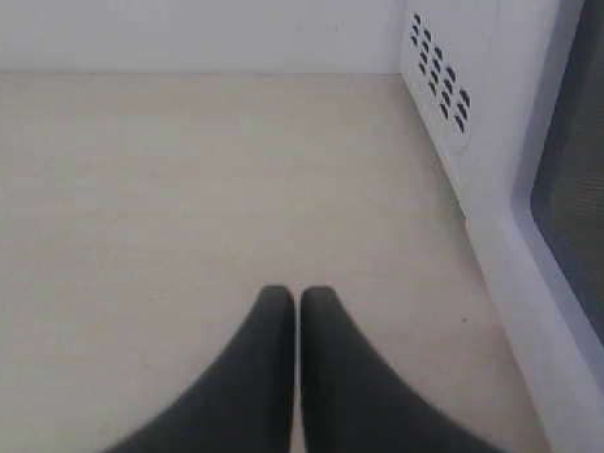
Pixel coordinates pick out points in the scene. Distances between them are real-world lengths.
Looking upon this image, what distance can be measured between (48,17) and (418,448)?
0.658m

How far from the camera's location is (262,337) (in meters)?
0.094

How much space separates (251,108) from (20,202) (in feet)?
0.761

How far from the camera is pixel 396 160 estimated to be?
1.770ft

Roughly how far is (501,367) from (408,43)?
0.369 metres

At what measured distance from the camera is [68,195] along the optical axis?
49.1cm

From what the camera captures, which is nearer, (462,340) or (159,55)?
(462,340)

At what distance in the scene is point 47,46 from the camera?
2.112 ft

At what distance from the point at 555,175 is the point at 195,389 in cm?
28.1

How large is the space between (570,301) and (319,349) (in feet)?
0.797

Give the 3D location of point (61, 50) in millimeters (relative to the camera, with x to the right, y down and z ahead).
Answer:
(-245, -180, 648)

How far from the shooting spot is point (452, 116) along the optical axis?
47.4 cm

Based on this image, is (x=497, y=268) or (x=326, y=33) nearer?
(x=497, y=268)

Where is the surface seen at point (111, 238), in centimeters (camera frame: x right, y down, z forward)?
(-13.3, 0.8, 44.9)

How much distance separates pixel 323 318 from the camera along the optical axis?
0.331 ft

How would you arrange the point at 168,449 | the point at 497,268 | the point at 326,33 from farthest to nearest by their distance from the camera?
the point at 326,33
the point at 497,268
the point at 168,449

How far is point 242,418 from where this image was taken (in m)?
0.072

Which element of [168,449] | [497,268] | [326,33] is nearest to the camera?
[168,449]

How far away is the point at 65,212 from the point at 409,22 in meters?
0.364

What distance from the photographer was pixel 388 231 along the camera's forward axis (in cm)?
46.1

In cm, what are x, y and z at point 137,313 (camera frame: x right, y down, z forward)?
(-9.9, 5.2, 39.1)

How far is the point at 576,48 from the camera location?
29.1cm

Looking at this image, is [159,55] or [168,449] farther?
[159,55]
